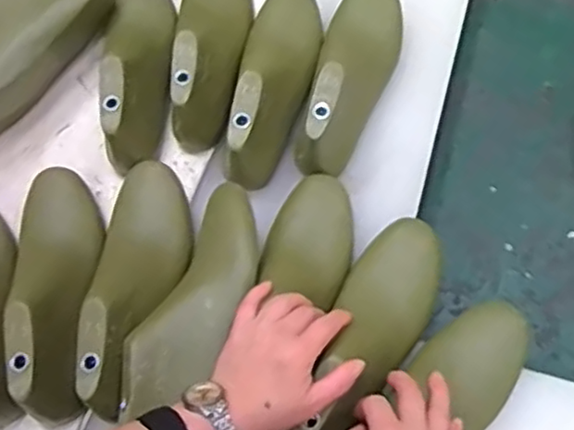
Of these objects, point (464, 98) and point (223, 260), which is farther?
point (464, 98)

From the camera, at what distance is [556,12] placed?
824mm

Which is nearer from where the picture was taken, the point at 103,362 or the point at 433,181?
the point at 103,362

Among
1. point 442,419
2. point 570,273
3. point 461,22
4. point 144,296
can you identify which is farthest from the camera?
point 461,22

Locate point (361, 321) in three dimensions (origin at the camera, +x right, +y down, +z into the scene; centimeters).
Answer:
(6.3, 9.0, 57.6)

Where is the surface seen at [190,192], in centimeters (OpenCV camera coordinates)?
(-10.0, -2.3, 70.7)

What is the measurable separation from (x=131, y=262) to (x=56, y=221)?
10.0 centimetres

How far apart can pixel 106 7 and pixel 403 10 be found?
33.3 centimetres

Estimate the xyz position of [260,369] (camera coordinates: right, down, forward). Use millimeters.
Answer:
(-20, 116, 512)

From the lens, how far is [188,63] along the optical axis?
66.4 cm

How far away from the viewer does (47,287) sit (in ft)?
2.009

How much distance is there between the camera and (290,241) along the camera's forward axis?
634 mm

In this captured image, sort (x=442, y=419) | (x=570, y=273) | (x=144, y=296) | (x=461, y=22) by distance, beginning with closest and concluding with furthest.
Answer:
(x=442, y=419) < (x=144, y=296) < (x=570, y=273) < (x=461, y=22)

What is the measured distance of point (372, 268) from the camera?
62.7cm

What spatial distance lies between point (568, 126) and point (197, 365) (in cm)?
49.6

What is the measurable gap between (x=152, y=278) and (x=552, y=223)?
42.2 cm

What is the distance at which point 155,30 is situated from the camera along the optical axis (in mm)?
759

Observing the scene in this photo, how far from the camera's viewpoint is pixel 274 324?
0.536 metres

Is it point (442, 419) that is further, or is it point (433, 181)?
point (433, 181)

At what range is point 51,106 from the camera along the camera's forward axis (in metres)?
0.760

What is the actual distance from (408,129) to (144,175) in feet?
0.917

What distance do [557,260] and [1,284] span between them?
0.551 meters

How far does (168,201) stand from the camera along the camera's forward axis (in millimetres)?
666
